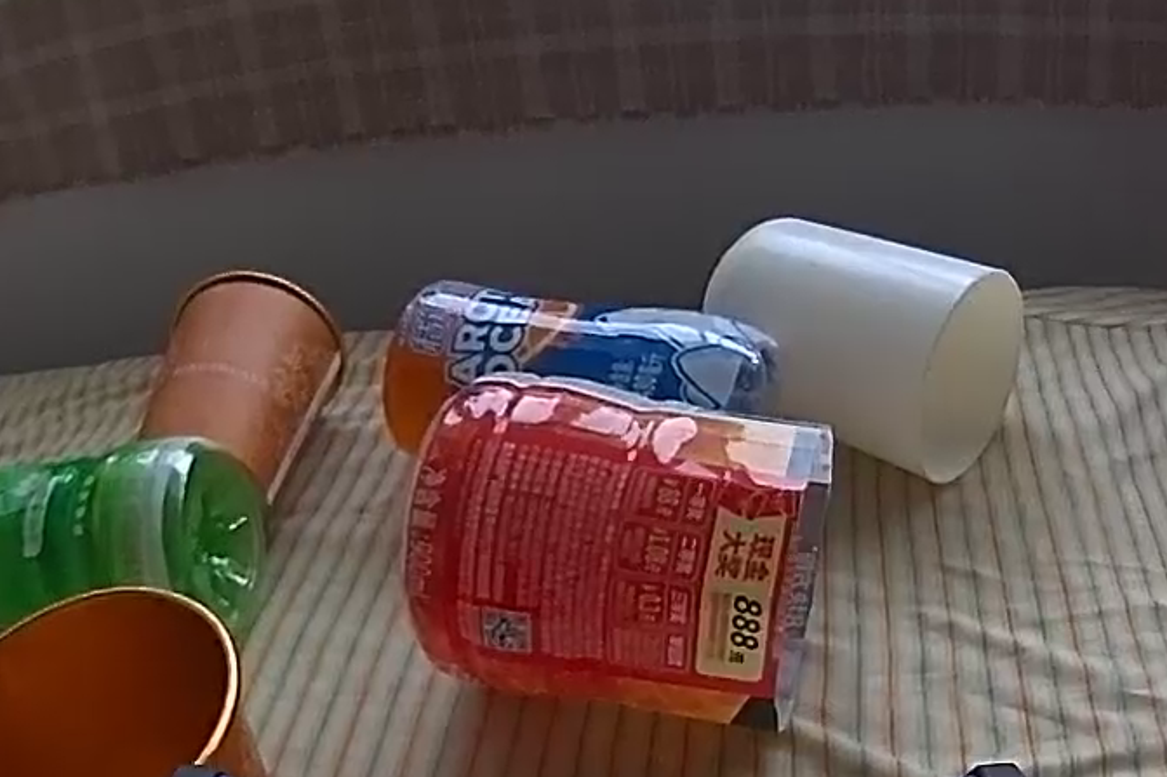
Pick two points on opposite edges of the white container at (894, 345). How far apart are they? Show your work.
True size ≈ 11.1 cm
Edges: (704, 305), (1011, 387)
Size in the image = sqrt((1011 - 704)^2 + (387 - 305)^2) = 318 px
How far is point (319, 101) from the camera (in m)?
0.51
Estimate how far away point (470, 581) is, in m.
0.25
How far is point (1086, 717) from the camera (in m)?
0.26
